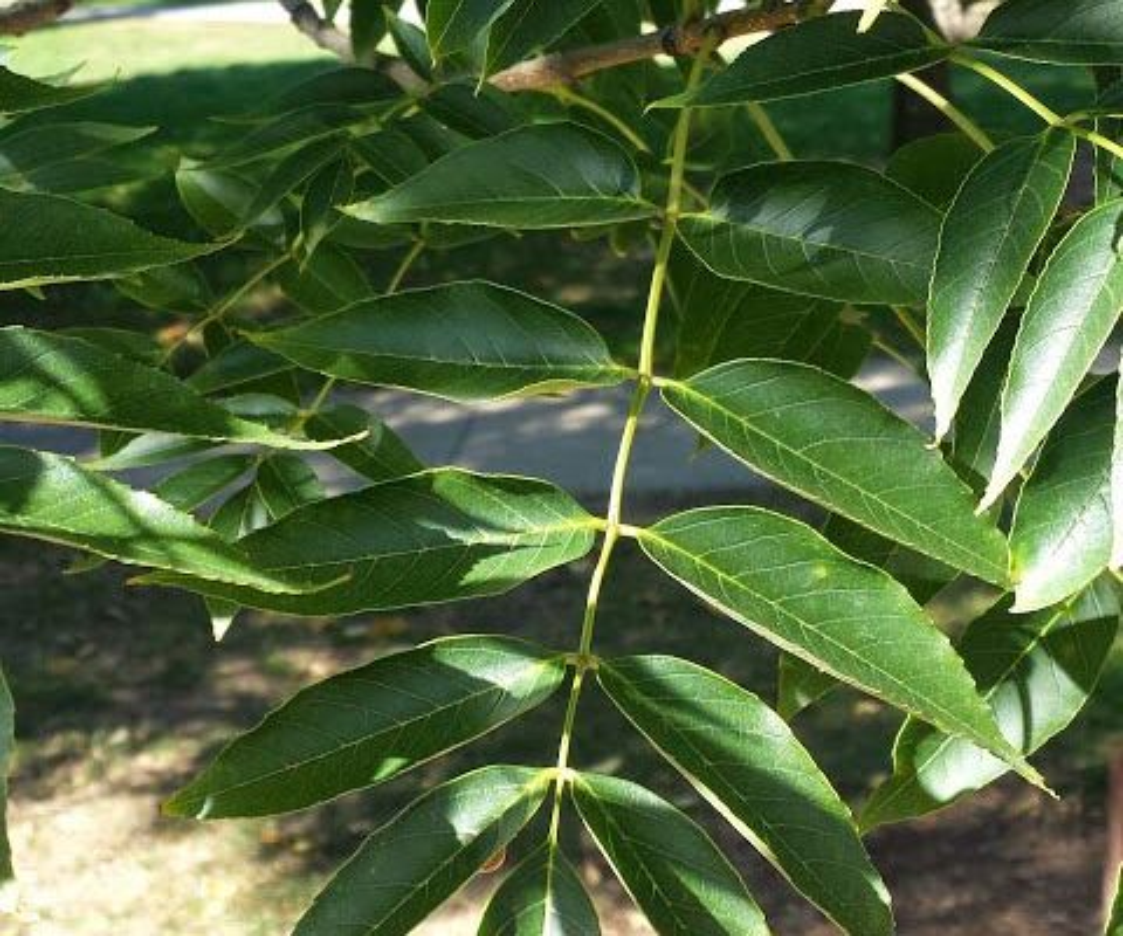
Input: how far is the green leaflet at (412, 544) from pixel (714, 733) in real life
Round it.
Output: ~8 cm
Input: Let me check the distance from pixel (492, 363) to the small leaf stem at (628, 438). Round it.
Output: ~4 cm
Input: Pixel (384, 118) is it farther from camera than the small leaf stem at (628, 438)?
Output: yes
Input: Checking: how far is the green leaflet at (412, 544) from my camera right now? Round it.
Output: ~64 cm
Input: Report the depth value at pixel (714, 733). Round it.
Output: ~62 cm
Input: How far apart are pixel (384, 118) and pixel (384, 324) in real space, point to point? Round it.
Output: ~19 cm
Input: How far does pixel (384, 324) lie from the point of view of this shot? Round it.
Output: ~68 cm
